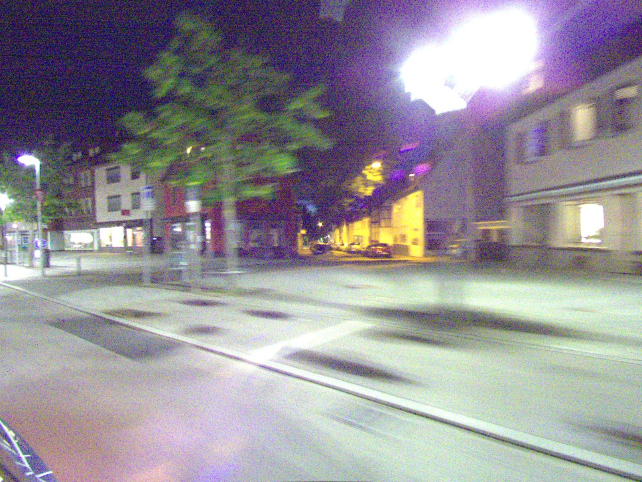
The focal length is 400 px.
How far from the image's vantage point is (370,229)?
6379cm

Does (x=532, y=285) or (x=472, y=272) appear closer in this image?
(x=532, y=285)

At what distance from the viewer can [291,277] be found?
13524 millimetres

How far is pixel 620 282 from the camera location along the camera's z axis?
9.75m

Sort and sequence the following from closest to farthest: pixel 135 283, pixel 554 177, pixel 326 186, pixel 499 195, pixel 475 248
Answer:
1. pixel 135 283
2. pixel 554 177
3. pixel 475 248
4. pixel 326 186
5. pixel 499 195

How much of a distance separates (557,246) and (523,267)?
263cm

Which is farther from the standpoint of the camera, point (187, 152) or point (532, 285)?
point (187, 152)

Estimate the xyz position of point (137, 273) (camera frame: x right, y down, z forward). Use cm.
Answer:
(-772, 132, 1701)

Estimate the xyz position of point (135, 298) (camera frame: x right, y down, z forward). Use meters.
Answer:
(-4.49, 1.36, 9.79)

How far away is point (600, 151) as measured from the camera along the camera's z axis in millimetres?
13789

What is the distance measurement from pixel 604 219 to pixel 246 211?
22.4 m

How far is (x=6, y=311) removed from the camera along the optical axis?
28.5ft

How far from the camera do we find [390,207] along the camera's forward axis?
5558 centimetres

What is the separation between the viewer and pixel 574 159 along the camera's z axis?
15192mm

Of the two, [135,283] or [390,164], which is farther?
[390,164]

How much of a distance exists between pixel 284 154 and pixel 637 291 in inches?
339

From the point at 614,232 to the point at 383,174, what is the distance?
19.0 meters

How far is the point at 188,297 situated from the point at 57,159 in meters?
20.9

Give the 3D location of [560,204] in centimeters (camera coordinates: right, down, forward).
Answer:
(973, -144, 1607)

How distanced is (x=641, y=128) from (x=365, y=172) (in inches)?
727

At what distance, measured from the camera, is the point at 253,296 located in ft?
31.4

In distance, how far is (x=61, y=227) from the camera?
155 ft

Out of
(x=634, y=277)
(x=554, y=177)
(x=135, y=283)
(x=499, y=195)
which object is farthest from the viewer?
(x=499, y=195)
